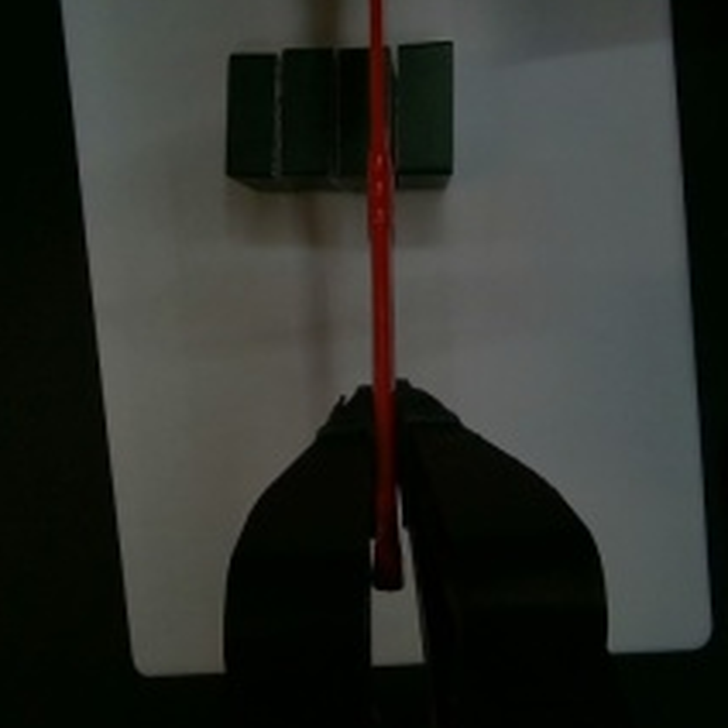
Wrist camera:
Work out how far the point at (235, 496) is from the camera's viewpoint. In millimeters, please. 245 mm
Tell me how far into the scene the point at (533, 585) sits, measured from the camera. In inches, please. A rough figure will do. 3 in
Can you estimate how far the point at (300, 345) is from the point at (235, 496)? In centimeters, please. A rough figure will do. 6 cm
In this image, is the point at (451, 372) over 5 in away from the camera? yes
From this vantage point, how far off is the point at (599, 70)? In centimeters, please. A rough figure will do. 21 cm
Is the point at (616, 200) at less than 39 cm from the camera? yes
